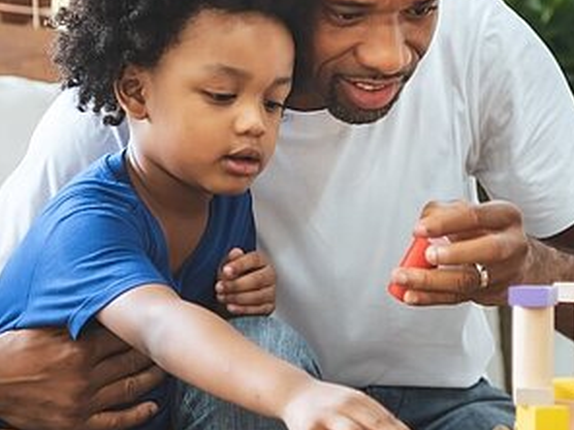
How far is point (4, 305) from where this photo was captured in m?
1.68

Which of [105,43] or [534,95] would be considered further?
[534,95]

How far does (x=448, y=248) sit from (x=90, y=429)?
15.1 inches

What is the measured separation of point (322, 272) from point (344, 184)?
0.09 meters

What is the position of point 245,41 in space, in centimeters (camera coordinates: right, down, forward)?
(-4, -15, 160)

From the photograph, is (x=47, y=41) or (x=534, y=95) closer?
(x=534, y=95)

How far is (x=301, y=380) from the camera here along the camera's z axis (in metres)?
1.26

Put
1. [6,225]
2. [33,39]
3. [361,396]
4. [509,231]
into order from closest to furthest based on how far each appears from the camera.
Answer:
[361,396] → [509,231] → [6,225] → [33,39]

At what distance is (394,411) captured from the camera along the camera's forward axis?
1.90 meters

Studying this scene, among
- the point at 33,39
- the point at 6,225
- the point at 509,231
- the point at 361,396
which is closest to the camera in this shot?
the point at 361,396

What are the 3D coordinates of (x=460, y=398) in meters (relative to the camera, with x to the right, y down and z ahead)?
(0.18, 0.19, 1.93)

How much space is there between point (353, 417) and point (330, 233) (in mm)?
710

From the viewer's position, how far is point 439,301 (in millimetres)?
1426

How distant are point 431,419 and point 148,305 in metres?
0.58

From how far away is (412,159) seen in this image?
193cm

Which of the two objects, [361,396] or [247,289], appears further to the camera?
[247,289]

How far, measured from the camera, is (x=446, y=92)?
197 cm

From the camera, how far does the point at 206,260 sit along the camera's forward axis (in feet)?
5.66

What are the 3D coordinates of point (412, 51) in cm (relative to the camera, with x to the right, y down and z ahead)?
(12, -15, 174)

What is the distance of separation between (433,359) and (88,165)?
0.41 meters

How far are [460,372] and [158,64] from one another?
51 centimetres

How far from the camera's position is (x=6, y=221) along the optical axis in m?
1.83

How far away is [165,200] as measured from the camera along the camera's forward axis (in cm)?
170
